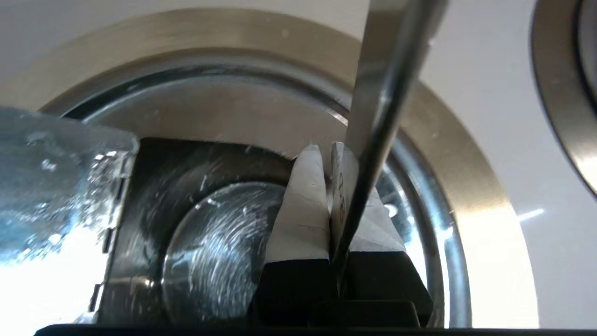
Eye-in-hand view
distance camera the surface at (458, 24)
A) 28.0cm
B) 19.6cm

B) 19.6cm

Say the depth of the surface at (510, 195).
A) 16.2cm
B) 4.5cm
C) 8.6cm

A) 16.2cm

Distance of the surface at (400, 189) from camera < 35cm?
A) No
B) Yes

B) Yes

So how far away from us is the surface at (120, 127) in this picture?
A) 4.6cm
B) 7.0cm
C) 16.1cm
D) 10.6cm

C) 16.1cm

